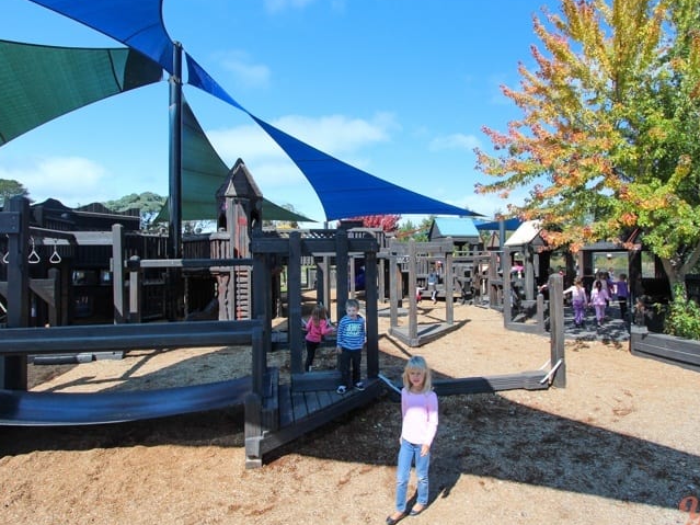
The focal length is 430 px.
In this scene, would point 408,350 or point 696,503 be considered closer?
point 696,503

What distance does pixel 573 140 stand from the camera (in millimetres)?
8078

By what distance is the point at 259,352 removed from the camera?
403cm

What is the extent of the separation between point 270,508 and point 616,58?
29.5 feet

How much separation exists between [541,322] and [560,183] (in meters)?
3.62

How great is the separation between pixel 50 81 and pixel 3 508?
8.21m

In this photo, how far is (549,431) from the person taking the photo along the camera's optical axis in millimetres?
4631

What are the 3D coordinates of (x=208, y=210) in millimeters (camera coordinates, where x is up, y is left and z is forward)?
(2612, 7135, 22088)

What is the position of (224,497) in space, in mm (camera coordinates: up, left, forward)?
(-1862, 994, 3474)

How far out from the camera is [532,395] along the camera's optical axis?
18.8 feet

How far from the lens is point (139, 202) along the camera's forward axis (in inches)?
2239

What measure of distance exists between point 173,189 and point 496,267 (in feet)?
34.9

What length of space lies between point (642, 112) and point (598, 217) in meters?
2.26

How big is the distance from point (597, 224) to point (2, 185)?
204ft

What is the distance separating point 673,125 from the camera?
6.97 m

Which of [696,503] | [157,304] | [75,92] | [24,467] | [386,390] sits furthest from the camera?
[157,304]

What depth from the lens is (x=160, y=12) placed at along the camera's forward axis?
21.9 ft

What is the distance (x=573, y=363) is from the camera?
24.4 feet

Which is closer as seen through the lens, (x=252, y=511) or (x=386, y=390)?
(x=252, y=511)

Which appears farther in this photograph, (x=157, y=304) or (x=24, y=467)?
(x=157, y=304)

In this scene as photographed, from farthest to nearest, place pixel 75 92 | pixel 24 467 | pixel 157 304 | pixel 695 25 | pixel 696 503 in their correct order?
pixel 157 304
pixel 75 92
pixel 695 25
pixel 24 467
pixel 696 503

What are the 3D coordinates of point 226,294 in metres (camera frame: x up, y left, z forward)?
(-0.81, 3.13, 11.09)

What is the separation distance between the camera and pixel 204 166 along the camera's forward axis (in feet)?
51.7
